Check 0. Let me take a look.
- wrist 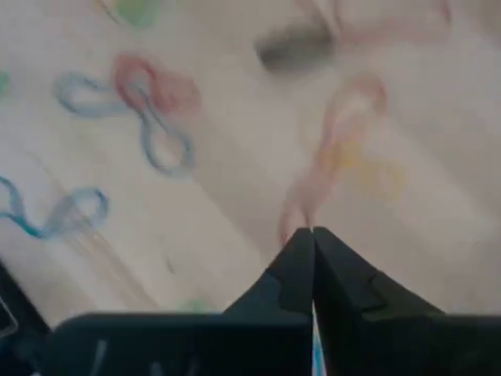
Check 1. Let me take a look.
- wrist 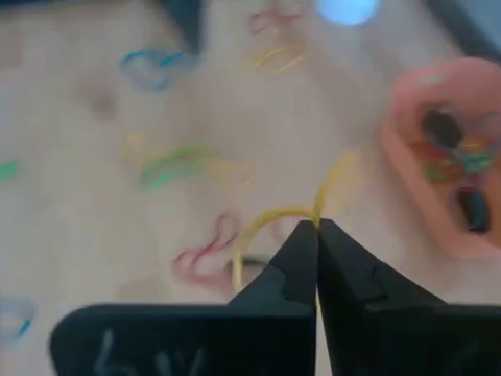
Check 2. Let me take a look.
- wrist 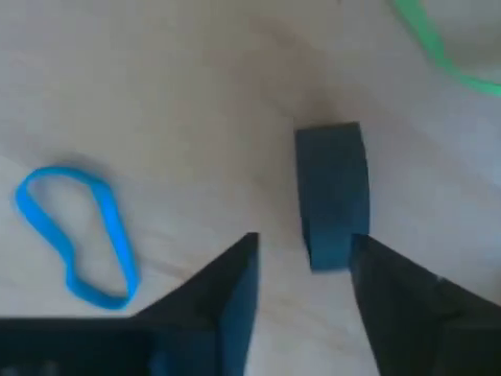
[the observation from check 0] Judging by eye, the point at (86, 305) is 0.302 meters from the camera.
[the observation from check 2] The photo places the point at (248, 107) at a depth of 0.112 meters.
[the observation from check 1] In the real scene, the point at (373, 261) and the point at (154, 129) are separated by 0.355 meters, point to point.
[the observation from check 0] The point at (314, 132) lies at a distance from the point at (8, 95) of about 0.291 meters.
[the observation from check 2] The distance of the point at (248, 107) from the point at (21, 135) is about 0.083 meters.
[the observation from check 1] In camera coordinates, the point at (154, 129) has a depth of 0.393 meters.
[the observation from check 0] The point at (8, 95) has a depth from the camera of 0.335 meters.
